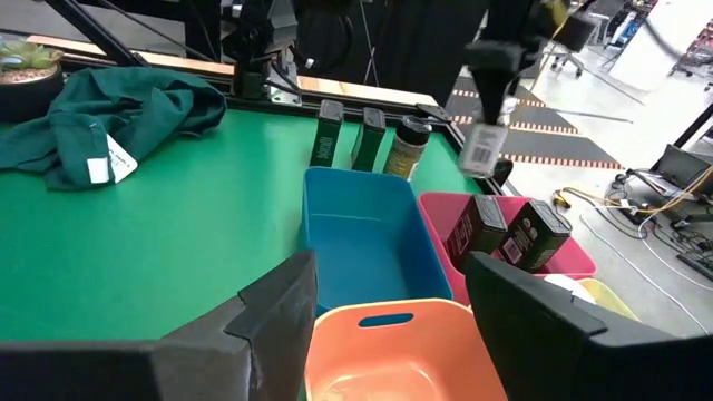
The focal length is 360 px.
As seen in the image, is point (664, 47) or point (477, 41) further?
point (664, 47)

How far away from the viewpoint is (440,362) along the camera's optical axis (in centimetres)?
32.2

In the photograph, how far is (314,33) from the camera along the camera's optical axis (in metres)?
1.486

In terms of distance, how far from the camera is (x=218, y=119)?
1.686 ft

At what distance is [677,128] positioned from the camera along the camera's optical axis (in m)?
3.969

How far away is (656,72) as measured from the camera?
4451 millimetres

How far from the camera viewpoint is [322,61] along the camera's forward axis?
156.7 centimetres

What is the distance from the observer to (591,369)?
0.056 meters

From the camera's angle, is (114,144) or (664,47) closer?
(114,144)

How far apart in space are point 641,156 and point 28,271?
166.84 inches

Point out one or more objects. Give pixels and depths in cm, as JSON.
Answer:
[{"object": "jar", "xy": [481, 146], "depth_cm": 45.9}, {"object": "orange tray", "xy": [392, 353], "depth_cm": 31.7}, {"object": "pink tray", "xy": [443, 221], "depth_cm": 45.7}, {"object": "blue tray", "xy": [367, 253], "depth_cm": 42.5}, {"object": "green cloth", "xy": [106, 128], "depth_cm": 42.0}]

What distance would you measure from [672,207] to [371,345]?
10.885 ft

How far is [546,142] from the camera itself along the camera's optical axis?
326.1cm

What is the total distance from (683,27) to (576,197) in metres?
3.402

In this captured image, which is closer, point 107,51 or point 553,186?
point 107,51

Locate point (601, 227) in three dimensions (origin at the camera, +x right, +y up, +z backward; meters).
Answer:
(1.569, -0.163, -2.366)

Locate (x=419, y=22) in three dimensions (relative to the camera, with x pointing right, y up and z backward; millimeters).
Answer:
(325, 1025, -2052)

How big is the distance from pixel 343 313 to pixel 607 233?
8.622 ft
